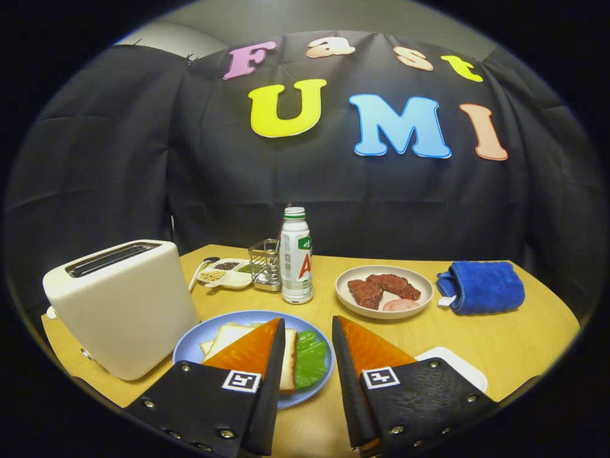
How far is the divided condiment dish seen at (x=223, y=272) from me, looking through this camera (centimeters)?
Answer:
50.3 cm
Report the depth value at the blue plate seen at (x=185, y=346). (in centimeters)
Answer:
20.1 cm
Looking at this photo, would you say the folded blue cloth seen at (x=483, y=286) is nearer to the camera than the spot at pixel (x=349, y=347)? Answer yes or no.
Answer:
no
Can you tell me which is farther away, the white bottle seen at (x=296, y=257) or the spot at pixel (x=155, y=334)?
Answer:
the white bottle seen at (x=296, y=257)
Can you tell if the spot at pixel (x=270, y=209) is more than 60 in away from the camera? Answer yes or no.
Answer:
no
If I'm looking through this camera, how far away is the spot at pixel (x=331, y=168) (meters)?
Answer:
0.659 m
